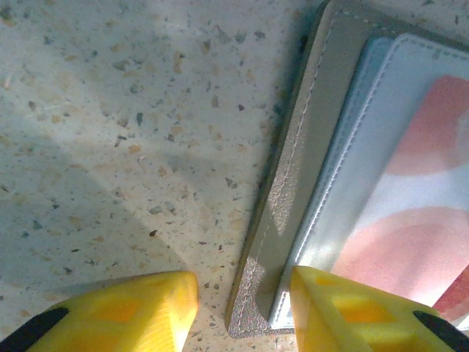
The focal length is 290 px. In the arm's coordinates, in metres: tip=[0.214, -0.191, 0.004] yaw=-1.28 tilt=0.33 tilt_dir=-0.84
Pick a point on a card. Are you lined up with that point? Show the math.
Card: pixel (432, 220)
Going straight down, the gripper lands at: (238, 280)
Gap right in the image ≈ 0.063 m
Gap up in the image ≈ 0.019 m
Image right, in the arm's axes = (cos(yaw), sin(yaw)) = (cos(-1.28), sin(-1.28)) = (0.287, -0.958)
Image up, in the arm's axes = (-sin(yaw), cos(yaw)) = (0.958, 0.287)
Move = gap right · image right + gap up · image up = 0.063 · (0.287, -0.958) + 0.019 · (0.958, 0.287) = (0.036, -0.055) m
Goal = tip + move = (0.214, -0.191) + (0.036, -0.055) = (0.250, -0.246) m
Distance to move = √(0.036² + (-0.055)²) = 0.066 m
Lined up (within 0.02 m)? 0.066 ≥ 0.02, so no
